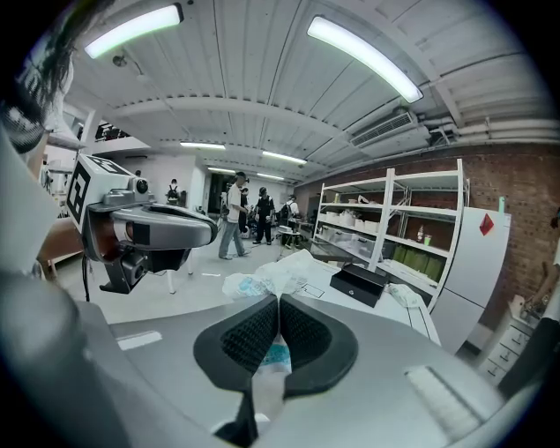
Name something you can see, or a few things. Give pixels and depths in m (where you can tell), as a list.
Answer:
- crumpled wrapper (268, 283)
- black box (362, 283): 0.614 m

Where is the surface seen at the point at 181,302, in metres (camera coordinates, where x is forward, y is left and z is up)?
(1.179, 1.128, -0.899)

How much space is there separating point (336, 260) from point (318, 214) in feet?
7.341

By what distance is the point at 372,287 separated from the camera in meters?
0.567

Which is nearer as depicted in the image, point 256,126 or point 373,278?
point 373,278

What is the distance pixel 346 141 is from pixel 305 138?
104.6 cm

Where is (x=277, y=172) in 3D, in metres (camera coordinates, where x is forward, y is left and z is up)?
(5.399, 0.112, 2.174)

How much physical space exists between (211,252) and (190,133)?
3.349 metres

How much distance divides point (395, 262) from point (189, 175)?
6.363 m

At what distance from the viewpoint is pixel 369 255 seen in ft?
6.180

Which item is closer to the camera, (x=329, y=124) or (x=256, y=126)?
(x=329, y=124)

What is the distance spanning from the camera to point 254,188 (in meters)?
5.224

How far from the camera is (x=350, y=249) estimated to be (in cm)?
233.1

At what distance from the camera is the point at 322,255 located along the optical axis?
160.7cm

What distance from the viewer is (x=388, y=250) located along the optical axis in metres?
1.917

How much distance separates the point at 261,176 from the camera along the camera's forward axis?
5256 millimetres

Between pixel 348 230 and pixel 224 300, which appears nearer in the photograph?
pixel 224 300

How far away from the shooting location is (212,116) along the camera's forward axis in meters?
2.283
